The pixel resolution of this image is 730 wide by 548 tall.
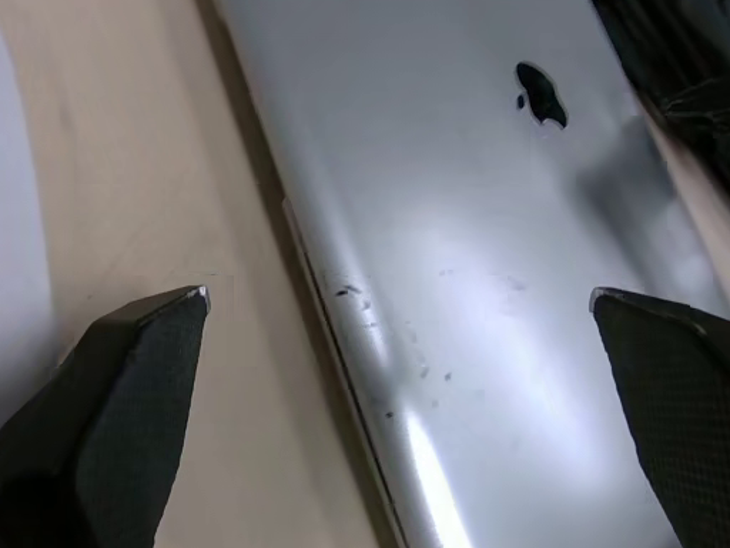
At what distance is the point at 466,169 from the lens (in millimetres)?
160

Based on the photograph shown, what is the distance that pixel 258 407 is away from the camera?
0.113 metres

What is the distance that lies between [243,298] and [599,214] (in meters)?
0.145

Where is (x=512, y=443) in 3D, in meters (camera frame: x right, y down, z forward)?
(0.035, 0.041, 0.138)

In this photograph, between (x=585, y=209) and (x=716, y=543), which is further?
(x=585, y=209)

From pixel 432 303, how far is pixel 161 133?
0.072 metres

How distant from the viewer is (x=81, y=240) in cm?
10.1

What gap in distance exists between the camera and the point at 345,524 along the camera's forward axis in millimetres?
119

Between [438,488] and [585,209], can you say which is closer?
[438,488]

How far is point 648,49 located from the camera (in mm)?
353

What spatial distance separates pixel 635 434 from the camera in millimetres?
91

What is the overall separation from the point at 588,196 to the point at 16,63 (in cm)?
18.0

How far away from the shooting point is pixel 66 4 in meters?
0.116

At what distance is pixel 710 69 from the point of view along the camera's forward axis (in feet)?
1.189

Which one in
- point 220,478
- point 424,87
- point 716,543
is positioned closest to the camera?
point 716,543

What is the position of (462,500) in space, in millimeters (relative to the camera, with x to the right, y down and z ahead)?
(21, 48, 123)

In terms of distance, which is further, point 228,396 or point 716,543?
point 228,396

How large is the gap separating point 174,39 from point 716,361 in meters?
0.127

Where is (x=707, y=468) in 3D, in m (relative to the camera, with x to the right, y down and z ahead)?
(0.043, 0.024, 0.072)

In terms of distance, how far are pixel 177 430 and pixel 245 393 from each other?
29 mm

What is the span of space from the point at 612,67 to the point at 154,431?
10.08 inches

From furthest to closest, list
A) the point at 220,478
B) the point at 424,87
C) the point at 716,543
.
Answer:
1. the point at 424,87
2. the point at 220,478
3. the point at 716,543

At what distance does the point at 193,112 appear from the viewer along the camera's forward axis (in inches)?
5.03
